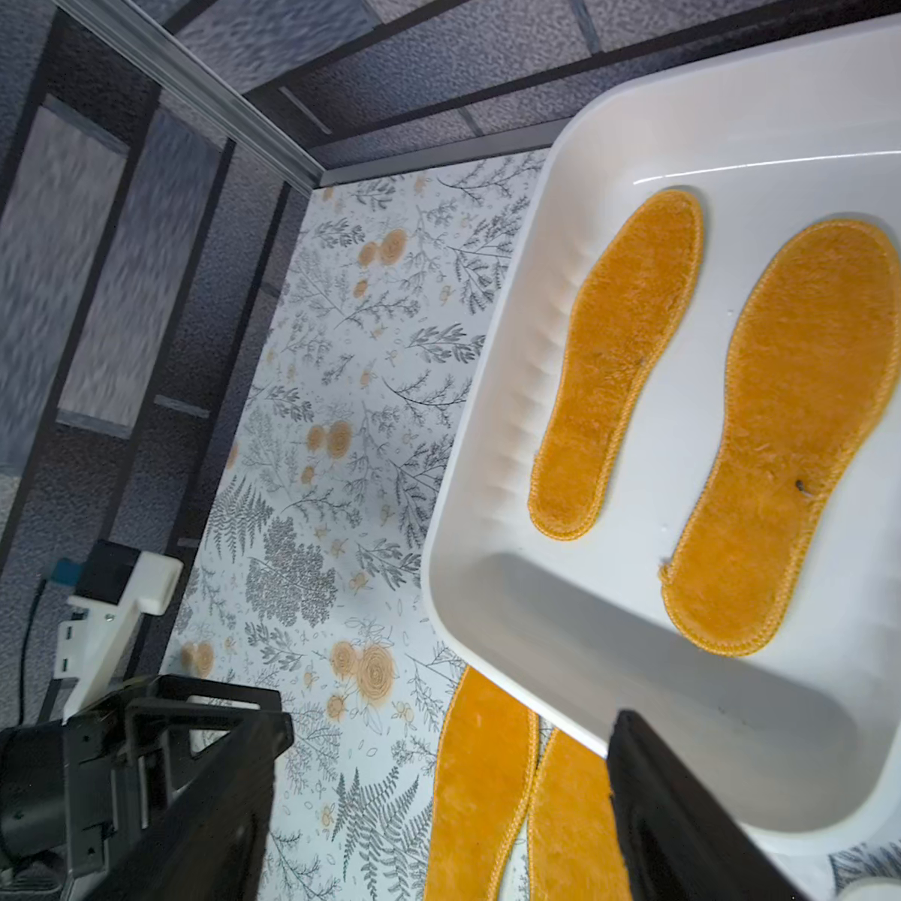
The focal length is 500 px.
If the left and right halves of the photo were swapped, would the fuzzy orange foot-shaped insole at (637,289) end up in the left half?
Yes

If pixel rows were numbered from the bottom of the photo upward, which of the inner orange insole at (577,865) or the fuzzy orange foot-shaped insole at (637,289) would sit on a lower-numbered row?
The inner orange insole

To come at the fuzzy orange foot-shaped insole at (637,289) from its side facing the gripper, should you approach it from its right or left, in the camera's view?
Left

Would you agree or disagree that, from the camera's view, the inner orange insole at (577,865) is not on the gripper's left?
Agree

